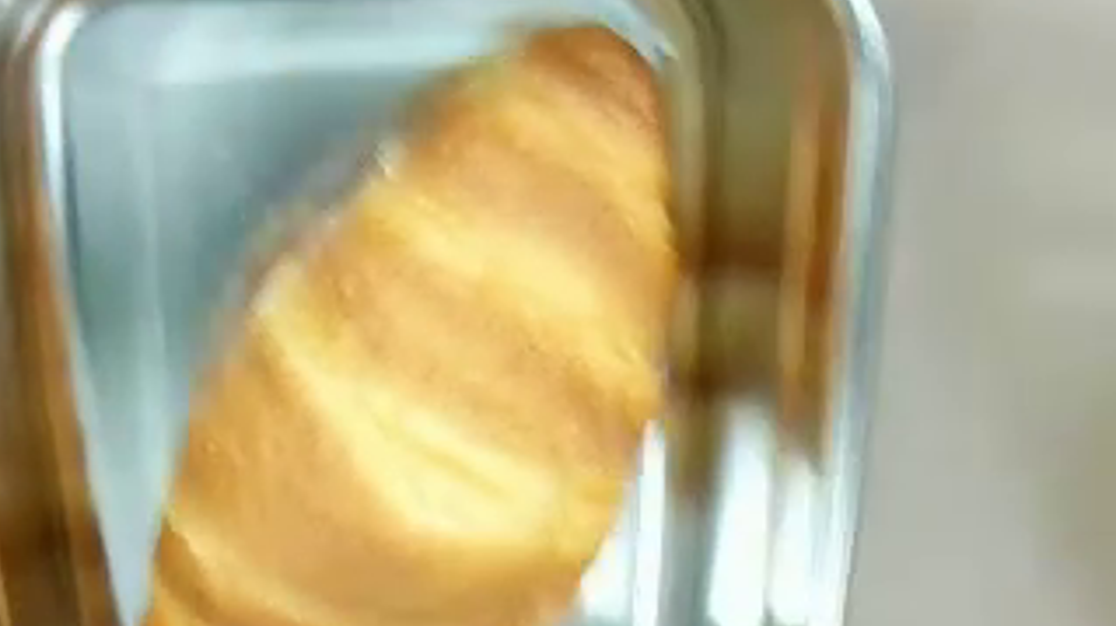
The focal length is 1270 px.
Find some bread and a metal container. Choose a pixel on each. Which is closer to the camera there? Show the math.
Bread: at (435, 393), depth: about 16.9 cm
Metal container: at (124, 78), depth: about 19.3 cm
Compare the depths: 16.9 < 19.3
Closer: bread
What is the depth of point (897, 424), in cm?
23.5
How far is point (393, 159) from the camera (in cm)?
18.1
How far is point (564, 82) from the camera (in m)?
0.177
